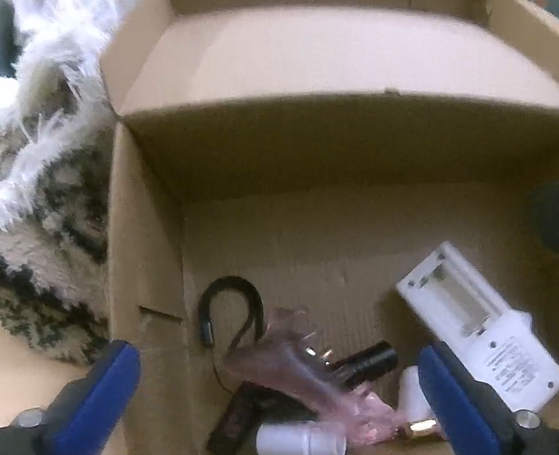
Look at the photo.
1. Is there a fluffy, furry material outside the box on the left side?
Yes, there is a fluffy, furry material to the left of the box.
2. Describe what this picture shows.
An open cardboard box holds a jumble of small items, including a black cord, a crumpled pinkish translucent item and white objects, with furry material beside it and blue gripper fingers at the lower edges.
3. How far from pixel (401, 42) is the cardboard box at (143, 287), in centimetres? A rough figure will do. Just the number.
21
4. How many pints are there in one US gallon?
Eight pints
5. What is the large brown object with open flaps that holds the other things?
It is an open cardboard box.
